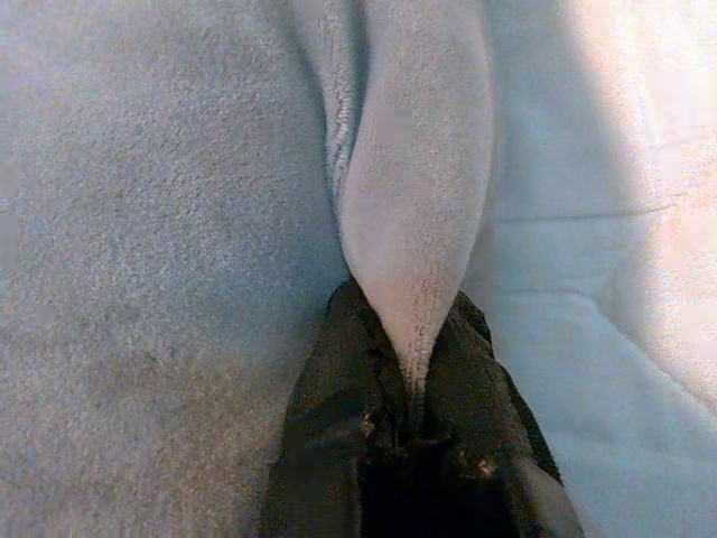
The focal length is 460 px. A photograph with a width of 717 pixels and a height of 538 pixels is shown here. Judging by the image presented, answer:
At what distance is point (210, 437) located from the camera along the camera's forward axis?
0.240ft

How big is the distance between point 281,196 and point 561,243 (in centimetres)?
9.8

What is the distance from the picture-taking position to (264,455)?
72 millimetres

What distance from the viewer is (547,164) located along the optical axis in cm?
15.6

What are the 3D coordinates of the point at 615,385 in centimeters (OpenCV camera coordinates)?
(7.2, 3.3, 12.8)

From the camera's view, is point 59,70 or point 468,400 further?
point 59,70

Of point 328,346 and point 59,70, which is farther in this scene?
point 59,70

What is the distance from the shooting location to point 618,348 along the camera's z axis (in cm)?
13.0

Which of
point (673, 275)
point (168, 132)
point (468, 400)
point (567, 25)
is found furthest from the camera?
point (567, 25)

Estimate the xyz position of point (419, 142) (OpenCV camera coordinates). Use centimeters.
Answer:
(1.0, -2.1, 7.8)

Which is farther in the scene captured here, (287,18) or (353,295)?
(287,18)

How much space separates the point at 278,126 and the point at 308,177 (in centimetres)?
1.2

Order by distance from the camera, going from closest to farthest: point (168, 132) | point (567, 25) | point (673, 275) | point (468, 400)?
point (468, 400) < point (168, 132) < point (673, 275) < point (567, 25)

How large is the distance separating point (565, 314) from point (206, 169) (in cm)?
11.2

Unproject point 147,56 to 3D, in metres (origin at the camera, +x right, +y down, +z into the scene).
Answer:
(-0.044, -0.043, 0.092)

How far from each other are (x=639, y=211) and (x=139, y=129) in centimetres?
13.5

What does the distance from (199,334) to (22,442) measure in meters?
0.03

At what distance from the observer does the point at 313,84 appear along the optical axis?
9.4 centimetres

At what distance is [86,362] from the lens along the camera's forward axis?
0.242 ft

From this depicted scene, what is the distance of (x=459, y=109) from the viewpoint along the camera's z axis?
81mm

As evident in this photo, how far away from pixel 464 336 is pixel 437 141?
0.03 metres

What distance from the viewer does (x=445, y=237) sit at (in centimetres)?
7.2

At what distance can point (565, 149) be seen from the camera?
15.3 cm
